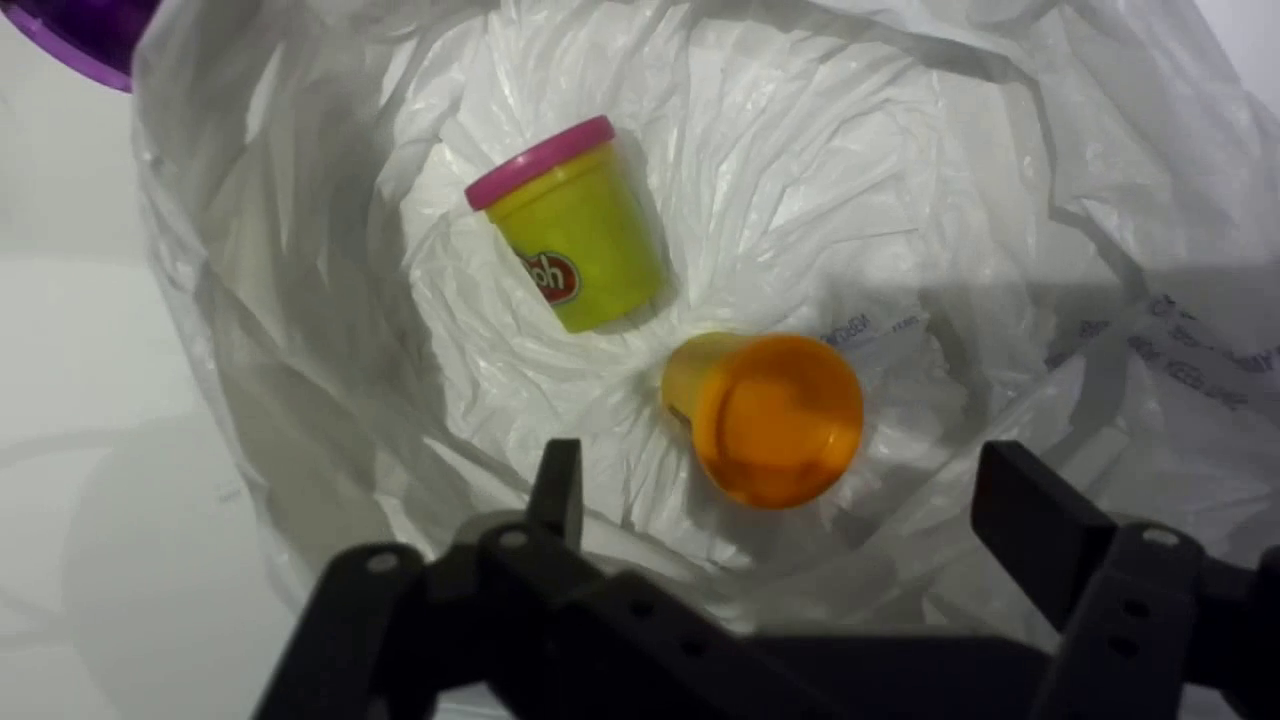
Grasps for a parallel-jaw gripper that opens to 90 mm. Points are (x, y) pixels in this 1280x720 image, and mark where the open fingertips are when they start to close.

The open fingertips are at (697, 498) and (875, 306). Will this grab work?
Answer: Yes

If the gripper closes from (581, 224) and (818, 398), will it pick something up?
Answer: No

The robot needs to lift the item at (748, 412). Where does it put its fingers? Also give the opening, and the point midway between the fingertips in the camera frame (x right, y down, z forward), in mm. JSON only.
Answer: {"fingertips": [[643, 405], [892, 383]], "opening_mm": 75, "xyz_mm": [37, 10, 223]}

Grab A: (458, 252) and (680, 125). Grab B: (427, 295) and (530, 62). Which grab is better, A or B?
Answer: A

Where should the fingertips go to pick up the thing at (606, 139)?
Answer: [[573, 89], [604, 355]]

